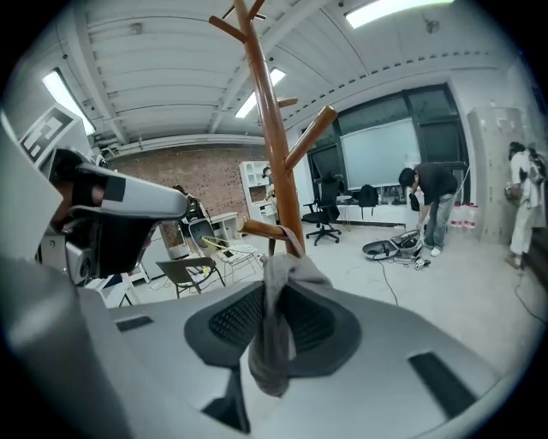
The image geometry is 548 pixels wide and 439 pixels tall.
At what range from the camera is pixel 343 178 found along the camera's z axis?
257.7 centimetres

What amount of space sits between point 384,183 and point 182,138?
3917mm

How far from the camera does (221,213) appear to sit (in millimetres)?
2808

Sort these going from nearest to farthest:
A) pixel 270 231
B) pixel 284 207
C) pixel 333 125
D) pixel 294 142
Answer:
pixel 270 231 < pixel 284 207 < pixel 333 125 < pixel 294 142

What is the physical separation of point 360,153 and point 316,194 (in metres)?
1.427

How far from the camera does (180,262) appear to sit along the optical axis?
0.814m

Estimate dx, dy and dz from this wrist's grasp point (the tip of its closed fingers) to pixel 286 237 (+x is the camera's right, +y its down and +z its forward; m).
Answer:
(0.022, -0.027, 0.061)

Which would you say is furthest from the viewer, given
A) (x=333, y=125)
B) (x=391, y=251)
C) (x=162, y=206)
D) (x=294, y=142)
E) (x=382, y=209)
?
(x=294, y=142)

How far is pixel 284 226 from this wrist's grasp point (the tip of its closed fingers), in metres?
0.094

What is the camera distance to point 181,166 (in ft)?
7.303

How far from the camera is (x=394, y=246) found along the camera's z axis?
1160mm

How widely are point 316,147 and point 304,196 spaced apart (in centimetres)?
127.9

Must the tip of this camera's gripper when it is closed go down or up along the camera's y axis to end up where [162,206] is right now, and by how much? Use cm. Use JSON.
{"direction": "up", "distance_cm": 6.2}

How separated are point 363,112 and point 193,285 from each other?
3.708 m

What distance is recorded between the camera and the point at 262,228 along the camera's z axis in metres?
0.145

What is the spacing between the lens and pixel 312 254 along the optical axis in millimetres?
1728

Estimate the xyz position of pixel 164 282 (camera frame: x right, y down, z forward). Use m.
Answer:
(-1.726, 1.022, 1.535)

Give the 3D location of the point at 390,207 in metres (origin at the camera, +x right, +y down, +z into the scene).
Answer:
(1.969, -0.161, 1.780)

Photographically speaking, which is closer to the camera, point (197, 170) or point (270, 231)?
point (270, 231)

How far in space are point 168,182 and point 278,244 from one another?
8.210ft

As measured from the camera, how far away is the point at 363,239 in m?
1.723

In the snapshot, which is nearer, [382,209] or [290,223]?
[290,223]

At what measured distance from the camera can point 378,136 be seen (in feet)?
5.914

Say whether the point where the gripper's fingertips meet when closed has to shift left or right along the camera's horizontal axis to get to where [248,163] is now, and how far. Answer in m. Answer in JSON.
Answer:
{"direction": "left", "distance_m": 0.611}

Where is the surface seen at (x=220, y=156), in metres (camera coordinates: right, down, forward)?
(-1.263, -1.412, 2.710)

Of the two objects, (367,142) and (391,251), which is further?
(367,142)

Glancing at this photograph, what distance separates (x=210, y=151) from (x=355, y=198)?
3.381 metres
